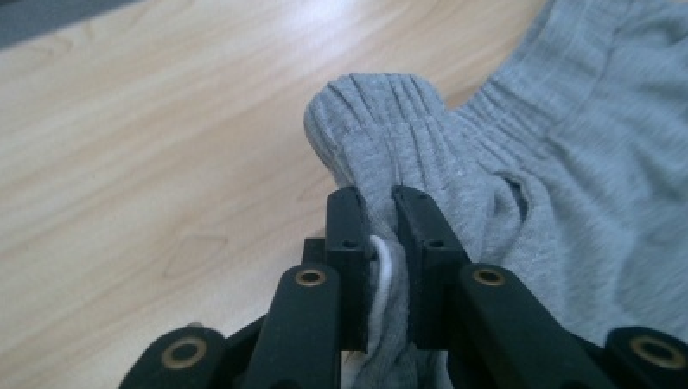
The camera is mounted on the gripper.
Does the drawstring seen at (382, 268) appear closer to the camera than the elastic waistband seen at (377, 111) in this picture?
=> Yes.
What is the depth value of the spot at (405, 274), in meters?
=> 0.089
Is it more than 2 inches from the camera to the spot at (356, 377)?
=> Yes.
